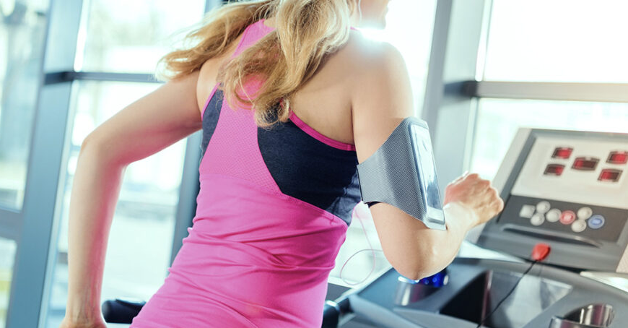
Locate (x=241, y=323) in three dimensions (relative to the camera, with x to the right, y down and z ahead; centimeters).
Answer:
(-11, 23, 91)

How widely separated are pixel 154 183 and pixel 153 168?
0.28ft

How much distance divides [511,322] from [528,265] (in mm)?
126

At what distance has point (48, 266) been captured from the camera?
295 centimetres

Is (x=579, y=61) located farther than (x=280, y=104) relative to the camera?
Yes

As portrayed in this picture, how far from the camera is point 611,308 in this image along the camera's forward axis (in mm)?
1058

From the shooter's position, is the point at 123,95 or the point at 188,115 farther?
the point at 123,95

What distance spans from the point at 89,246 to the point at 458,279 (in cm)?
73

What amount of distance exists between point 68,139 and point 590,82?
2344 millimetres

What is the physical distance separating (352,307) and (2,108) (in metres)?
2.70

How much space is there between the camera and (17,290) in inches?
113

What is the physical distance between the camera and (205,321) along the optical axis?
2.99 ft

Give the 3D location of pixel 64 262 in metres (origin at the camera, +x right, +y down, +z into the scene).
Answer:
(-1.24, 0.49, 3.13)

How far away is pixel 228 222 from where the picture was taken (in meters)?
0.96

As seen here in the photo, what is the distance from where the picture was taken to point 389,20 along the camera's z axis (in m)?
2.06

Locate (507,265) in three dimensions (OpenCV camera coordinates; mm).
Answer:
(386, 203, 1257)

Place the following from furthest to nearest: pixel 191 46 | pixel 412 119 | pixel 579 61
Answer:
1. pixel 579 61
2. pixel 191 46
3. pixel 412 119

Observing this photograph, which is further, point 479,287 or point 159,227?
point 159,227

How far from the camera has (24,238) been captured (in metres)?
2.87

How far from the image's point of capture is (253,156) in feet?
3.13

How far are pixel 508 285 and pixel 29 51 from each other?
281 cm

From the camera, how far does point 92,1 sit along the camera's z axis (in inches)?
118

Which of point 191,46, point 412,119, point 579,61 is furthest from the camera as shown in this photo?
point 579,61
